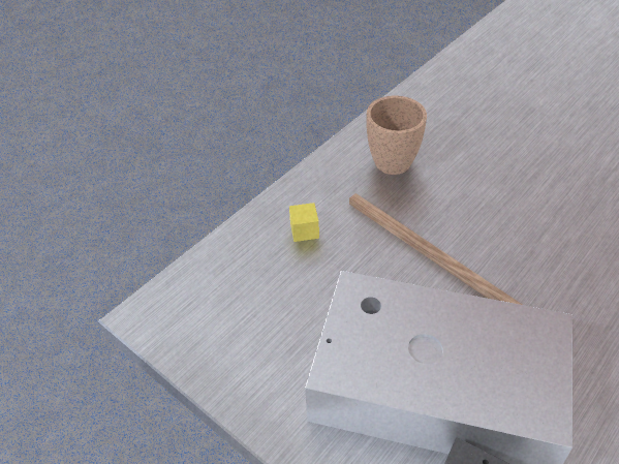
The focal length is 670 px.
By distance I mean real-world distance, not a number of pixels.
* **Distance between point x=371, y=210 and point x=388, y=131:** 0.090 m
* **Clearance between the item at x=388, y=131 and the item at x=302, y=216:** 0.103 m
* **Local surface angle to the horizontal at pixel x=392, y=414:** 90 deg
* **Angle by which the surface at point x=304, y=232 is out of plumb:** 0 deg
